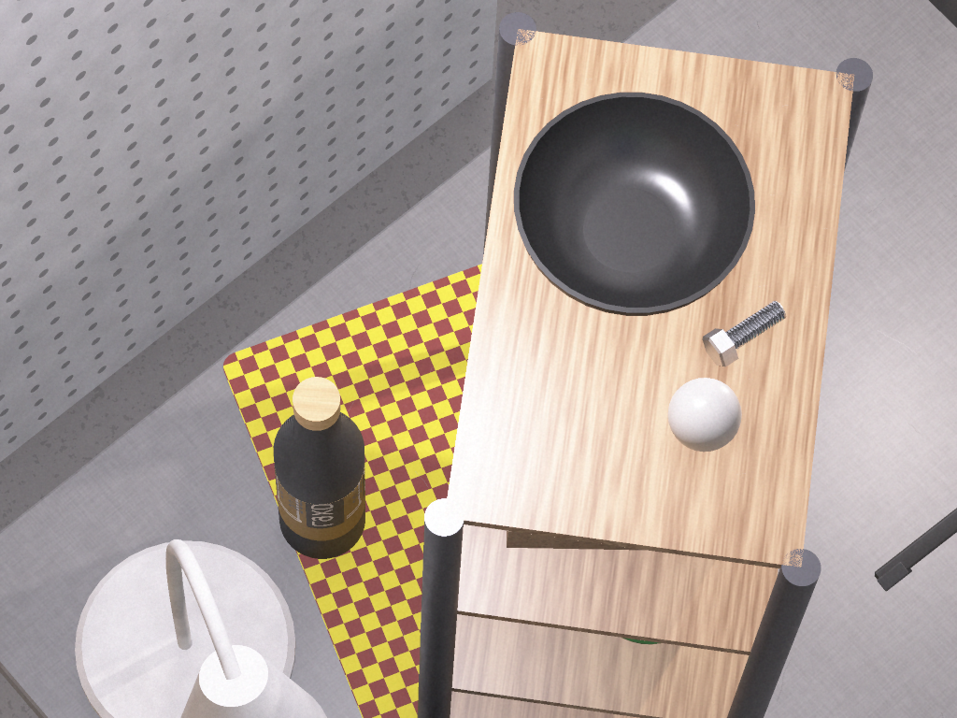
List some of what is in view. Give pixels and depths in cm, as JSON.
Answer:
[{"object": "bottle", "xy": [320, 473], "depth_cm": 216.8}, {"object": "ball", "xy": [705, 414], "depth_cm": 178.5}]

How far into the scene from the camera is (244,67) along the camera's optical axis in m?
2.952

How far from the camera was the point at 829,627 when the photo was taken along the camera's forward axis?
2.303 metres

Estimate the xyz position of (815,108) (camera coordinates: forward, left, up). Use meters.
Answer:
(1.896, -0.191, 0.142)

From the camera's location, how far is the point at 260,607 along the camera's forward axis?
7.476 feet

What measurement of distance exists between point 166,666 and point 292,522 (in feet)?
0.424

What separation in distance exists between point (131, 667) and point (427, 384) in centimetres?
29.3

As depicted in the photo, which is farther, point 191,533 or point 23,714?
point 23,714

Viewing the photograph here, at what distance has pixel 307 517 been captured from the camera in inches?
87.85

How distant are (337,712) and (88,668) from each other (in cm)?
17.1

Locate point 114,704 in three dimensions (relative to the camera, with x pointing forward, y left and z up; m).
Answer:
(2.251, 0.245, -0.232)

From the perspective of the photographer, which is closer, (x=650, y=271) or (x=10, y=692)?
(x=650, y=271)

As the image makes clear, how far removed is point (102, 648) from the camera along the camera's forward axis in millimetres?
2265

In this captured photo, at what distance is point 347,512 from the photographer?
2.238 meters

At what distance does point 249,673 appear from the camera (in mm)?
1920

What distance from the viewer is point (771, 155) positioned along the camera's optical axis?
6.184 ft

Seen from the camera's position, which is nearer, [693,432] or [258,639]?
[693,432]

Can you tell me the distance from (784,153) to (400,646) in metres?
0.558
